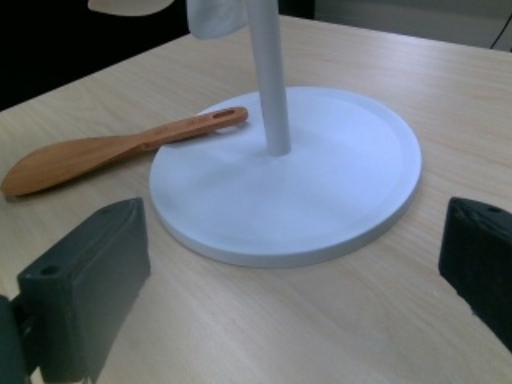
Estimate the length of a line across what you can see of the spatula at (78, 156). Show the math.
Physical size ≈ 19.2 cm
Edge pixels: (1, 182), (211, 112)
Size in pixels = √((211 - 1)² + (182 - 112)²) = 221 px
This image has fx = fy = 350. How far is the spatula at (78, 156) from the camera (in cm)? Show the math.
Depth = focal length · physical size / size in pixels = 350 · 19.2 / 221 = 30.4 cm
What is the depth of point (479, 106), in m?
0.304
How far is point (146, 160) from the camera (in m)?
0.310
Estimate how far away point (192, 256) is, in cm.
22.2
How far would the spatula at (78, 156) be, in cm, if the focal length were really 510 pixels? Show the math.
Depth = focal length · physical size / size in pixels = 510 · 19.2 / 221 = 44.3 cm
